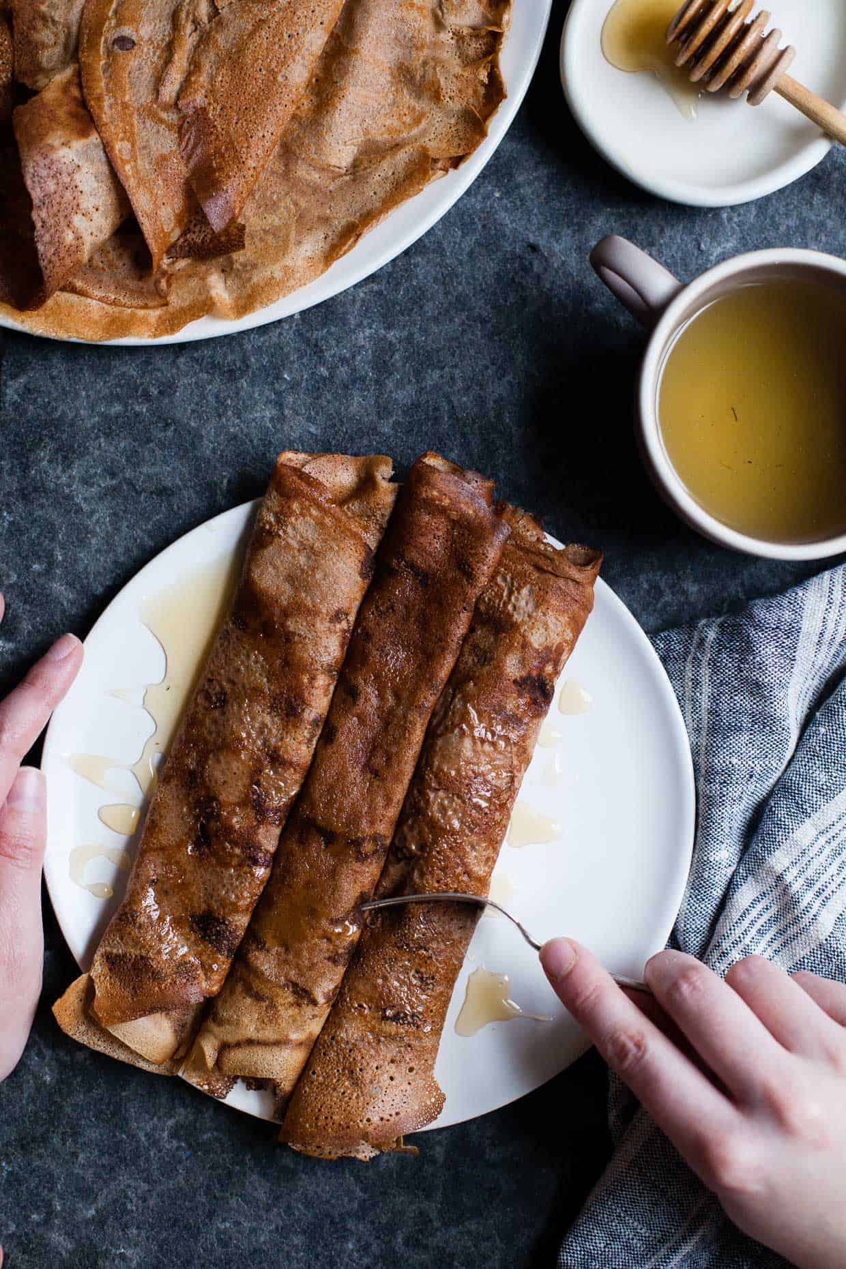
Question: How far does the camera sit from the white ceramic plate located at (549, 879)?
Options: 466mm | 818mm
Answer: 466mm

Question: What's the camera depth reading for the spot at pixel (84, 134)?
Options: 412mm | 222mm
Answer: 412mm

Question: Determine whether the silver fork located at (485, 902) is positioned at a distance of less than 250mm from the camera.
Options: Yes | No
Answer: No

Question: What distance separates the rolled crepe located at (443, 854) from the camera?
Options: 212mm | 434mm
Answer: 434mm

Question: How far away from the viewer does the spot at pixel (247, 944) sit?
Options: 445mm | 205mm
Answer: 445mm

